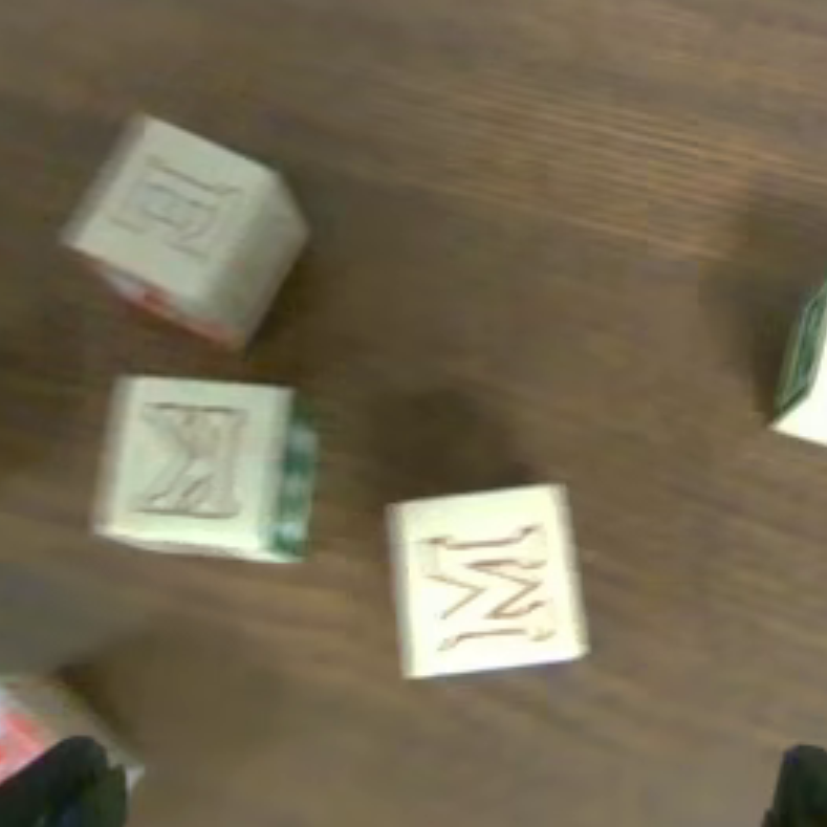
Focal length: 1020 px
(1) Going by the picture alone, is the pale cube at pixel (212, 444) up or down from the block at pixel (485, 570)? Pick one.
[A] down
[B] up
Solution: [B]
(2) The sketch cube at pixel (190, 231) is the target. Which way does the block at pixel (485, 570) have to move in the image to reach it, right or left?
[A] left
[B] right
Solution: [A]
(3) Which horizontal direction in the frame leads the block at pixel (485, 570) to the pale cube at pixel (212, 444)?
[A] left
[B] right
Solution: [A]
